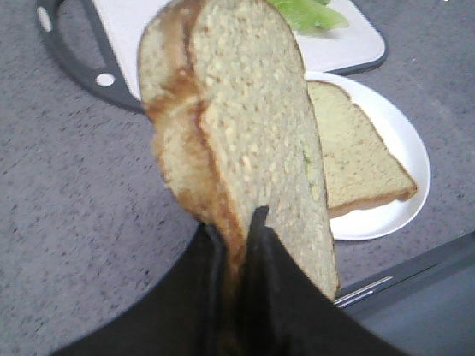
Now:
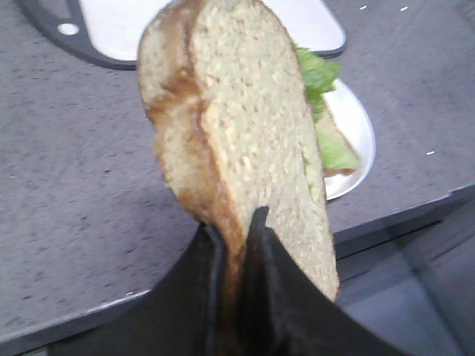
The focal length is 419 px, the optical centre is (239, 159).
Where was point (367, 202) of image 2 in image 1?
[429, 229]
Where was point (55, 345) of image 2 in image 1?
out of view
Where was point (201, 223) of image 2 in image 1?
on the gripper
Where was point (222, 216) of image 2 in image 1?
moved
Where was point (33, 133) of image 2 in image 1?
[83, 194]
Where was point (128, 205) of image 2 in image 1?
hidden
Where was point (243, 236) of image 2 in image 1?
moved
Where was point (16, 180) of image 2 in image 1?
[71, 246]
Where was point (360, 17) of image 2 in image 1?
[399, 17]
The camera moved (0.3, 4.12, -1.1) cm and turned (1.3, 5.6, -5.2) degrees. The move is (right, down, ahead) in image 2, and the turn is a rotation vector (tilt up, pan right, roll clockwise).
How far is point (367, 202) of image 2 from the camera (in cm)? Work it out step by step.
Match in image 1: (429, 229)
Lens distortion: small
Corrected for the turn = (429, 229) rotated by (-1.3, -5.6, 5.2) degrees = (375, 251)
Parallax in y = 251 − 202 = 49 px
Pixels from centre = 251 − 159 = 92 px
Depth = (focal length × move down − pixels from centre × move ahead) / parallax = (419 × 4.12 − 92 × (-1.1)) / 49 = (1726.28 − (-101.2)) / 49 = 1827.48 / 49 = 37.3 cm
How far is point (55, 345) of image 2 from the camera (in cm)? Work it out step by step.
Match in image 1: out of view, so can't triangulate
Depth by eye ≈ 26.6 cm
